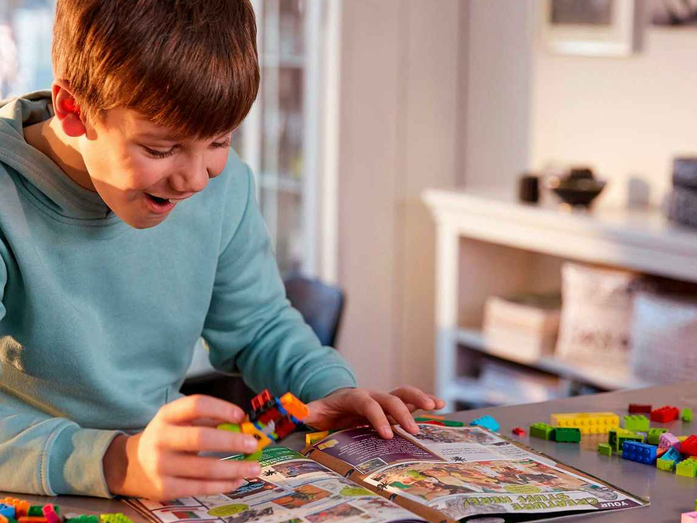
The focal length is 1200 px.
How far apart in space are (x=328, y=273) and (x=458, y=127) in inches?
27.4

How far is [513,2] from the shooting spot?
3923mm

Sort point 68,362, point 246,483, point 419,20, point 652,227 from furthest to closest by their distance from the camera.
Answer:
point 419,20, point 652,227, point 68,362, point 246,483

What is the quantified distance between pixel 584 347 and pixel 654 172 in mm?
589

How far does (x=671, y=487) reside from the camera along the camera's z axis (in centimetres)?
124

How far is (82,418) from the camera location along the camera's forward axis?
1.46 metres

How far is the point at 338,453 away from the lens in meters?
1.27

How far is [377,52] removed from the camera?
13.0 feet

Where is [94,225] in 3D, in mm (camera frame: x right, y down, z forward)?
(-306, -43, 1432)

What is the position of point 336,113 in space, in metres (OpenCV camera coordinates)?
(-0.04, -0.48, 3.90)

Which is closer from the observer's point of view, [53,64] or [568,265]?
[53,64]

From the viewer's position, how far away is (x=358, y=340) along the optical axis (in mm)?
4056

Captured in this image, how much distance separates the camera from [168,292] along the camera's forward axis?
1533mm

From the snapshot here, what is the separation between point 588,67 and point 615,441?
2.52 m

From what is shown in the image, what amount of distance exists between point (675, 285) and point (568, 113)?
0.77m

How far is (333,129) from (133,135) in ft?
8.98

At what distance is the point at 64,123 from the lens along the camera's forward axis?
1283 millimetres

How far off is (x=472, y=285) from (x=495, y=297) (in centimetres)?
8

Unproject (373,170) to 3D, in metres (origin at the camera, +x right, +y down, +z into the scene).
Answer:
(0.08, -0.30, 4.01)

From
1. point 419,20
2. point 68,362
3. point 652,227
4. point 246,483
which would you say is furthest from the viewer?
point 419,20

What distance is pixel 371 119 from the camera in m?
3.98

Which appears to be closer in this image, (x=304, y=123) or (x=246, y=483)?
(x=246, y=483)

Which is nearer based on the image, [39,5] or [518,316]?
[518,316]
